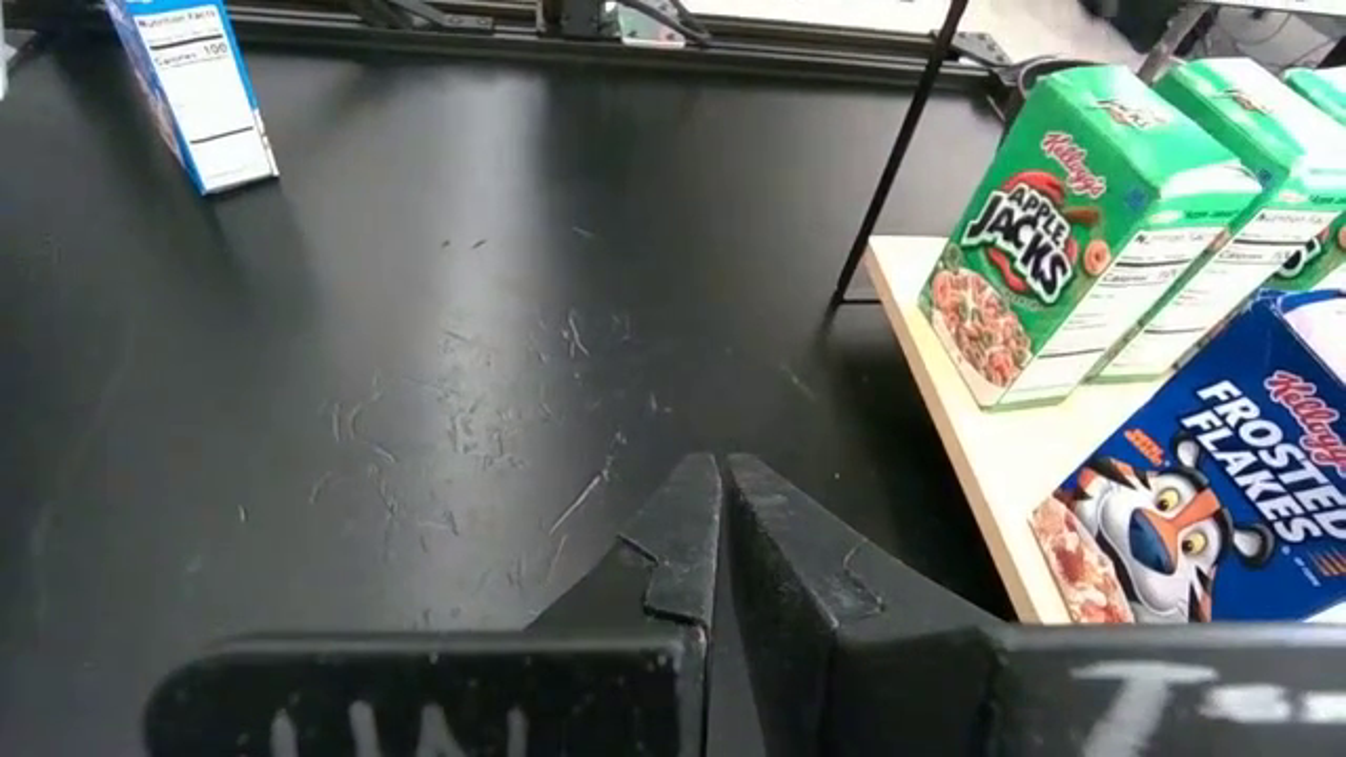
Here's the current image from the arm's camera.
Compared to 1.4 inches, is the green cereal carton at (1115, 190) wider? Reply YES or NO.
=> YES
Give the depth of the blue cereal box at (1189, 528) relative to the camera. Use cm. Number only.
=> 20.3
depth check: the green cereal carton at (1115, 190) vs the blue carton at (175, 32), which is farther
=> blue carton
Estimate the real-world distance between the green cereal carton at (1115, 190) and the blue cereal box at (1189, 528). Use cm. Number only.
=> 11.6
